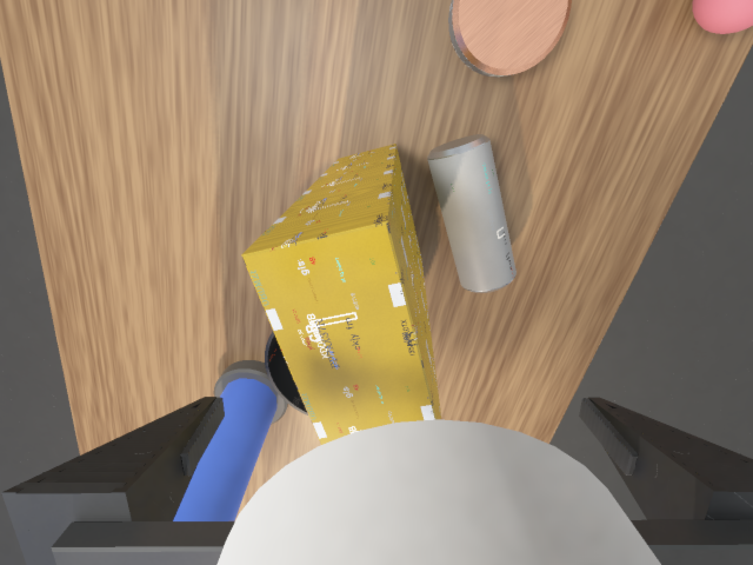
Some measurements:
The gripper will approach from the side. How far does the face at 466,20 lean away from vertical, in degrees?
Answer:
90°
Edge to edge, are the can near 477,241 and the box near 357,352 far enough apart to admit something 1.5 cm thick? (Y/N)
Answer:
Y
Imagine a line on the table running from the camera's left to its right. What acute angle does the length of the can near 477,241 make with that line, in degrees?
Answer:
72°
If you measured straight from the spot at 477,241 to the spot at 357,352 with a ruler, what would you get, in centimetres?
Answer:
21.6 cm
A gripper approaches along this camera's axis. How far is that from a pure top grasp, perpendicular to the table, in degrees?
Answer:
25°
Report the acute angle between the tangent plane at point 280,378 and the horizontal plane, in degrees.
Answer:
81°
